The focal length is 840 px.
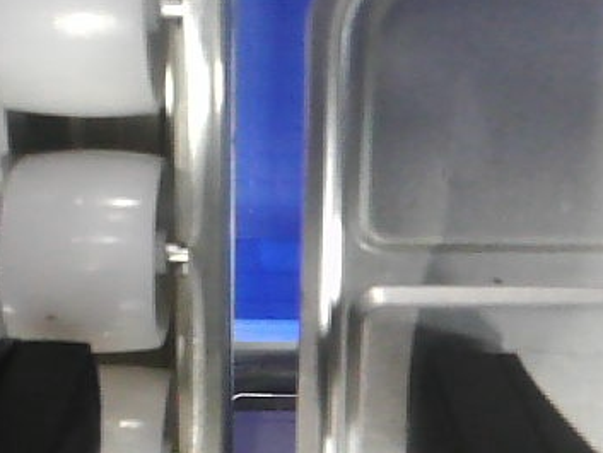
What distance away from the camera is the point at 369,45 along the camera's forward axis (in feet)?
0.381

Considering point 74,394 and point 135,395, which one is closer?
point 74,394

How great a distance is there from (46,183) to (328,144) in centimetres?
4.5

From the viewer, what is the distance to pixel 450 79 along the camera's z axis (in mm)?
118

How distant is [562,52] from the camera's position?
0.388 feet

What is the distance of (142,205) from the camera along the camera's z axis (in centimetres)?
13.1

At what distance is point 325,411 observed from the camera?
134mm

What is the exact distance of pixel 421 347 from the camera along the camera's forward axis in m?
0.131

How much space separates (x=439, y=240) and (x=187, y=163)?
0.138ft

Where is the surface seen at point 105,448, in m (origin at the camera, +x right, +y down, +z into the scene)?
(-0.033, 0.037, 0.140)

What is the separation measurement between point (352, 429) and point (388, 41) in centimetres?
6.0

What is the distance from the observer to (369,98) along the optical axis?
11.9cm

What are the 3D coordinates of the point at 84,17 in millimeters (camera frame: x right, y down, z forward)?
(-31, -30, 120)

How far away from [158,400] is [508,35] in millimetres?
81

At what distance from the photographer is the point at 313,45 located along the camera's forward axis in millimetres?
115

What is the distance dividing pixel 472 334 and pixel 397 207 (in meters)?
0.024

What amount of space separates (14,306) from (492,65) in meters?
0.079

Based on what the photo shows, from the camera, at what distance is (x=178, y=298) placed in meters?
0.143

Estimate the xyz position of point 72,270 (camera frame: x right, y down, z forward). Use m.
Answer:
(-0.035, 0.007, 0.129)
